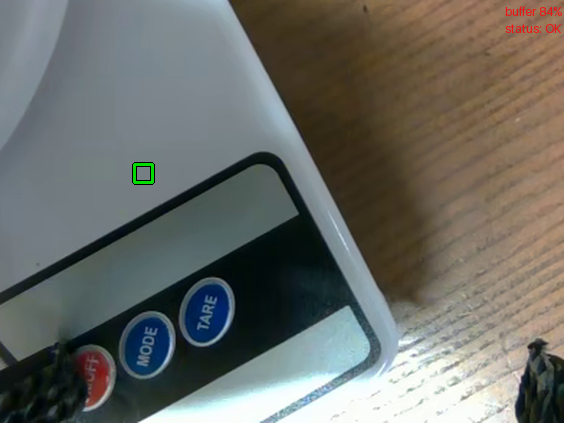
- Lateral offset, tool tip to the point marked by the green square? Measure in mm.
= left: 30
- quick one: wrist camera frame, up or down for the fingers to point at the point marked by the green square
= up
